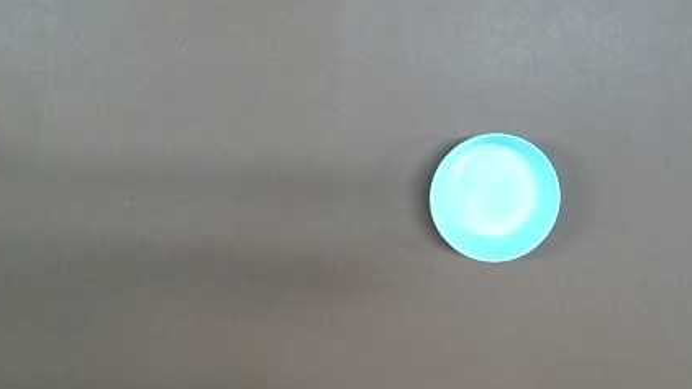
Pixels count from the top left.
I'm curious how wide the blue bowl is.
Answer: 0.123 m
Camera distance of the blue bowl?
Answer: 0.627 m
